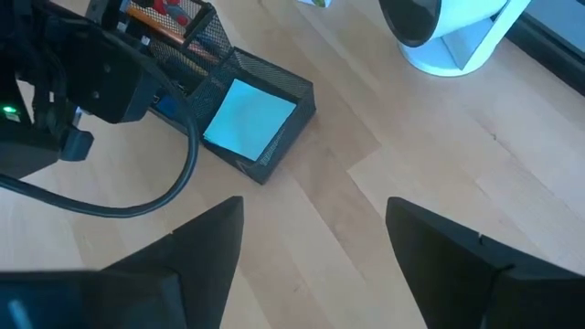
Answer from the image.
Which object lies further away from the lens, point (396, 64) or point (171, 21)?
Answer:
point (396, 64)
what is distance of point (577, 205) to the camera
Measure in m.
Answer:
0.265
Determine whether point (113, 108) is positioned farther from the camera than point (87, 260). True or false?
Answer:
false
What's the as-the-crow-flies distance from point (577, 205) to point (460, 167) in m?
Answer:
0.101
